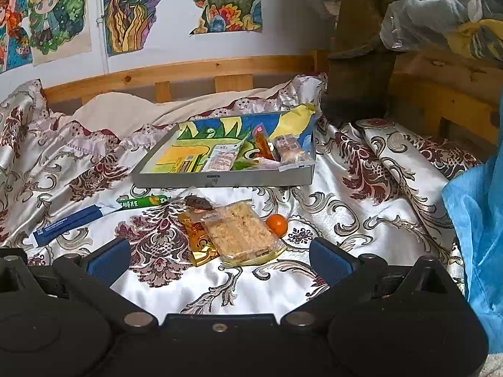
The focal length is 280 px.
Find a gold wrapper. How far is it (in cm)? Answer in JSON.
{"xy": [203, 250], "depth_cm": 35.5}
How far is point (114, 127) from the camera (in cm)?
73.5
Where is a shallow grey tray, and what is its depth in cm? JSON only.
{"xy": [301, 175], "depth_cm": 42.7}
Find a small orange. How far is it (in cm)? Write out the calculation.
Pixel: (277, 224)
Edge pixels: (269, 216), (286, 232)
Size in the image = sqrt((286 - 269)^2 + (232 - 216)^2) = 23 px
Actual size: about 3.2 cm
Depth = focal length * actual size / size in the image = 280 * 3.2 / 23 = 39.0 cm
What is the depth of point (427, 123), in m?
0.40
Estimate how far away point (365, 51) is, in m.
0.41
